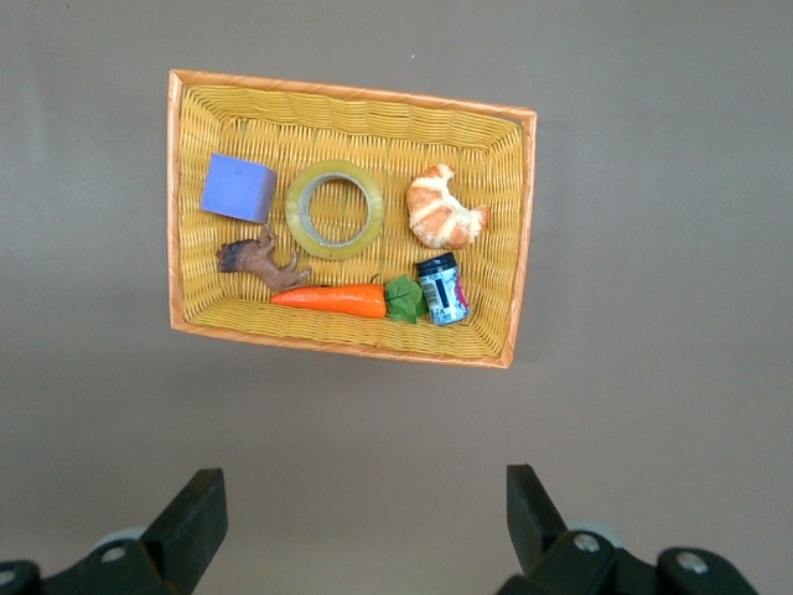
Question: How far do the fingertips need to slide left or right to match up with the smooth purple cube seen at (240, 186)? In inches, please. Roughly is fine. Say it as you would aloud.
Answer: Six inches to the left

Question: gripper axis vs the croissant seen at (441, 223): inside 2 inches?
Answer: No

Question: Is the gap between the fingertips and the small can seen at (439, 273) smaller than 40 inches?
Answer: Yes

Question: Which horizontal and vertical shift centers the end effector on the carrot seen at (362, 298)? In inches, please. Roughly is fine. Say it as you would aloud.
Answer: One inch to the left; one inch up

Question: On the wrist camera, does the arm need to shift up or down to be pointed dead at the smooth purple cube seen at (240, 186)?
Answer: Up

